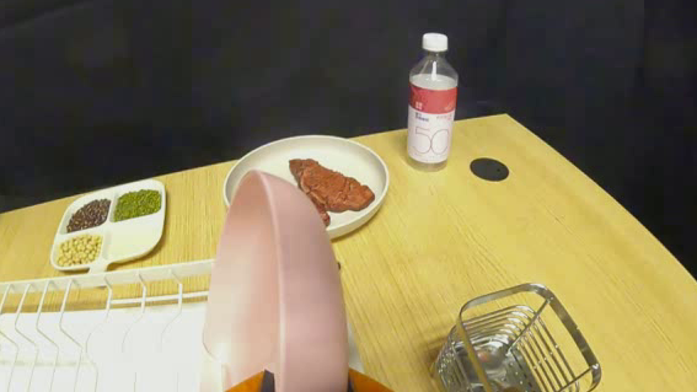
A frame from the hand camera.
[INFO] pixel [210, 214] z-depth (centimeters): 45.0
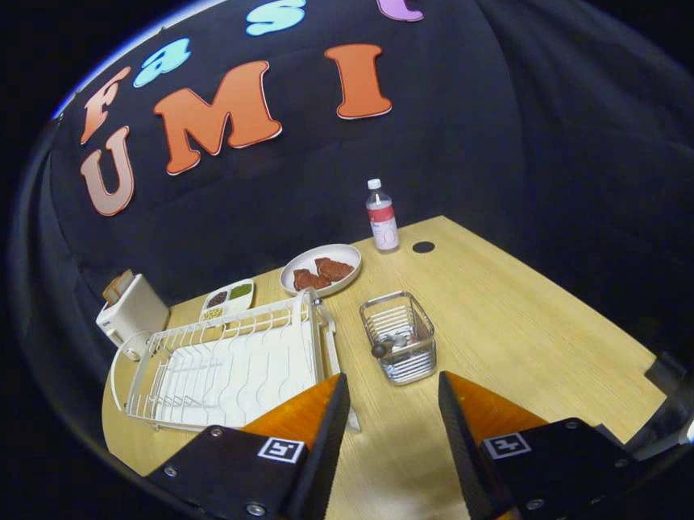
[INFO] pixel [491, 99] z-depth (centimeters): 57.3
